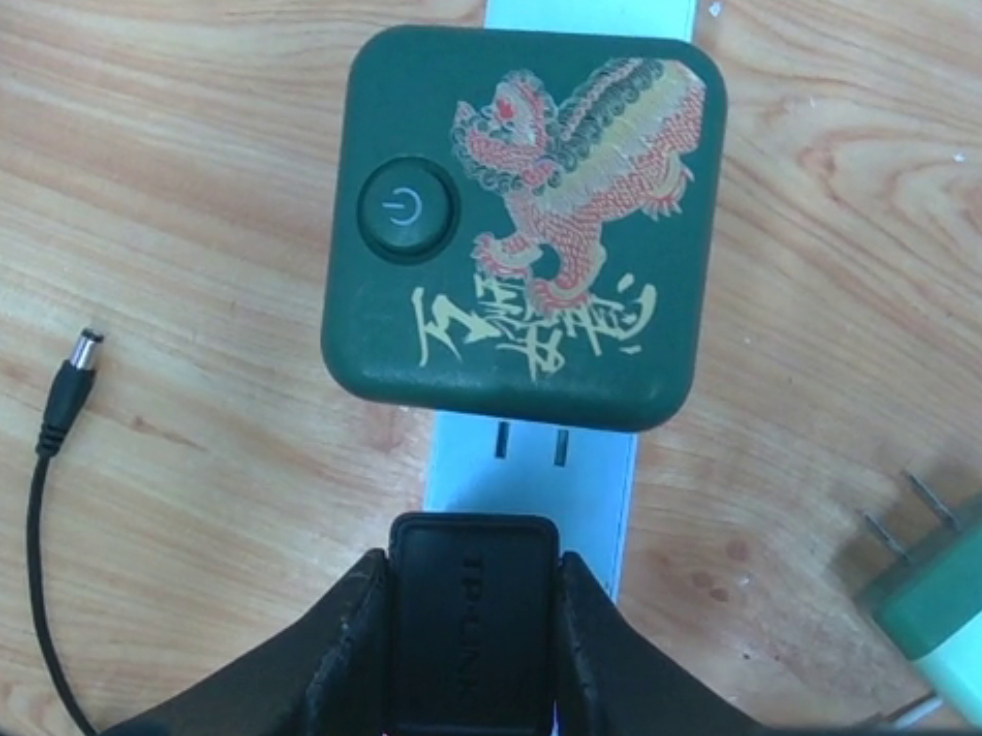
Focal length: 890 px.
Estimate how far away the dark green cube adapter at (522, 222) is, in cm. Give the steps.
Real span ≈ 5.5 cm
Edge pixels: (500, 417), (544, 33)
Span in the image = √((544 − 500)² + (417 − 33)²) = 387 px
Depth = focal length × real span / span in the image = 890 × 5.5 / 387 = 12.6 cm
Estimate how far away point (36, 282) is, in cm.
23.1
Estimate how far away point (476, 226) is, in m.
0.128
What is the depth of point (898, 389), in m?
0.205
